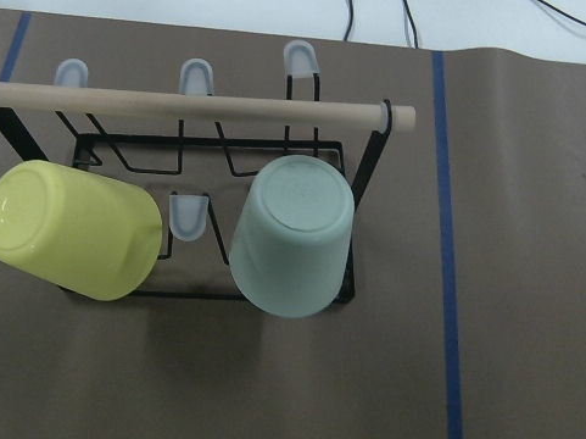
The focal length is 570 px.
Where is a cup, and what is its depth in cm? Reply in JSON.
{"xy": [294, 231], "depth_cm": 30.2}
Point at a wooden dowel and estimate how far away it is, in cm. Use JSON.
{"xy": [50, 98], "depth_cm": 31.3}
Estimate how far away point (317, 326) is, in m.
0.43
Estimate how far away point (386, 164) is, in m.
0.49
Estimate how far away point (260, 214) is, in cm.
30.8
